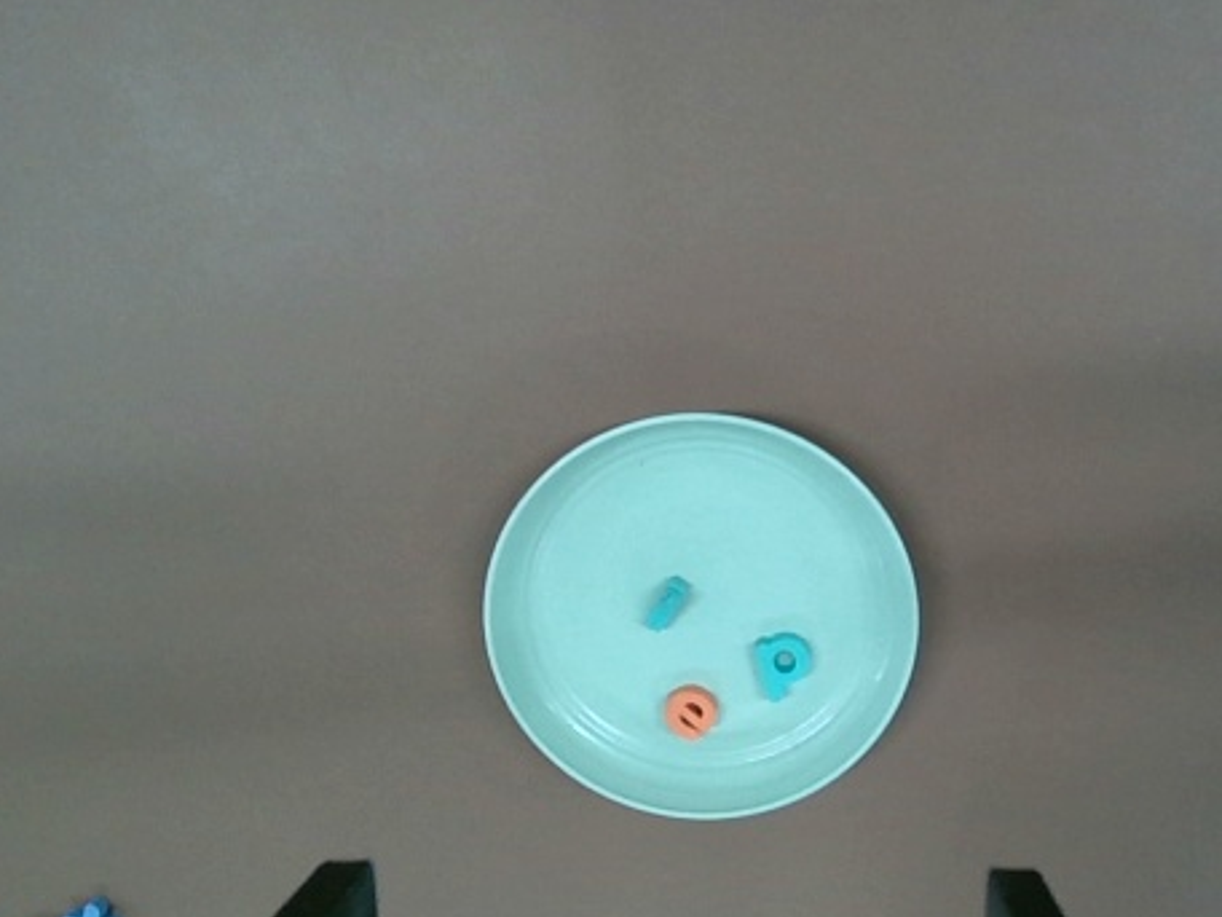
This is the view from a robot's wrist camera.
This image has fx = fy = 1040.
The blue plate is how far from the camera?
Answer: 481mm
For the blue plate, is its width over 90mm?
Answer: yes
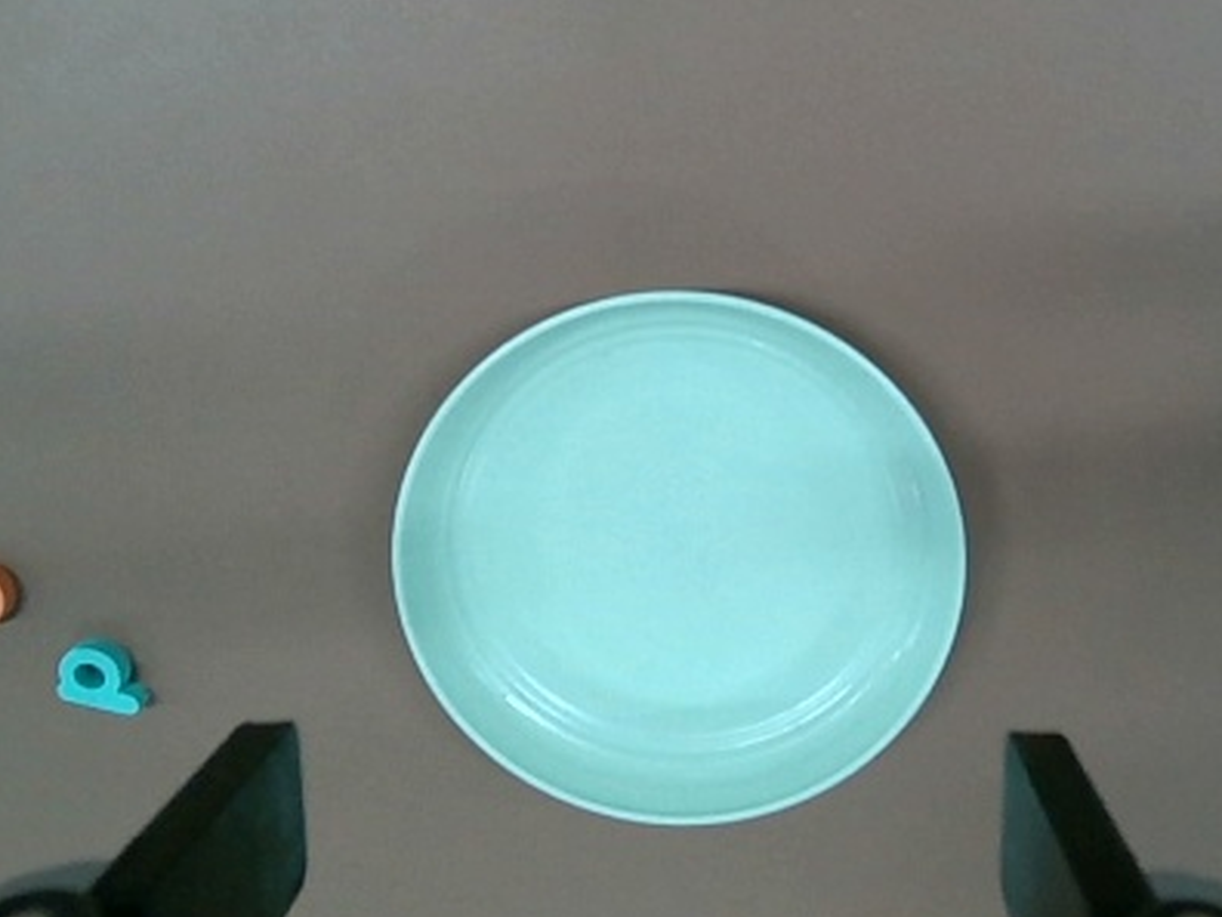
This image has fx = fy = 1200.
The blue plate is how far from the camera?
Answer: 435mm
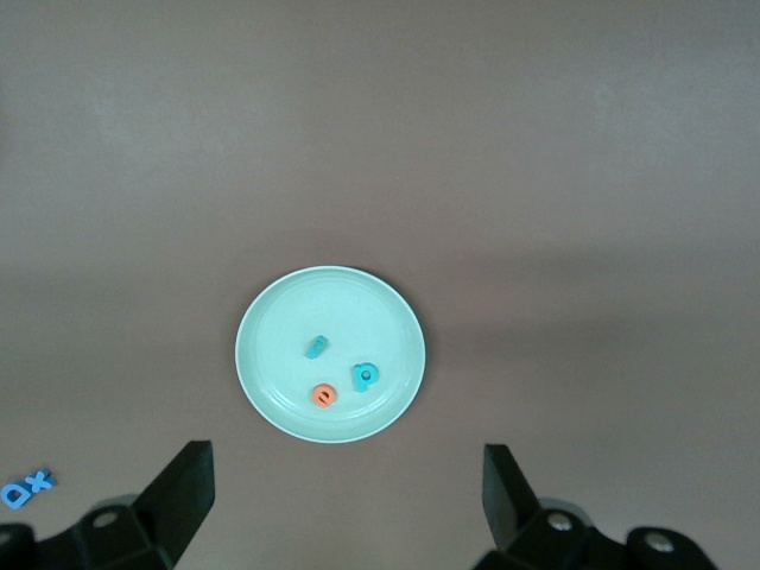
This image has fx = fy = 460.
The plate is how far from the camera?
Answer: 492mm
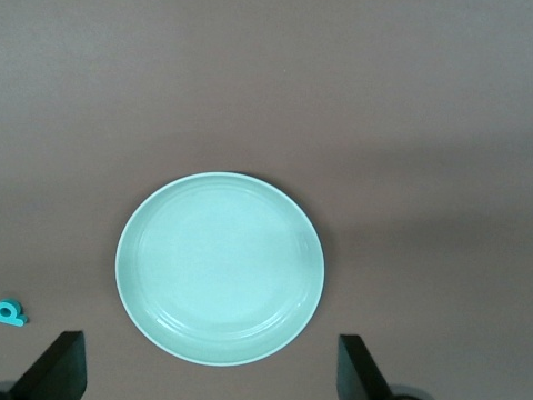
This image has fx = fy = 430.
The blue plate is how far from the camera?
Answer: 430mm
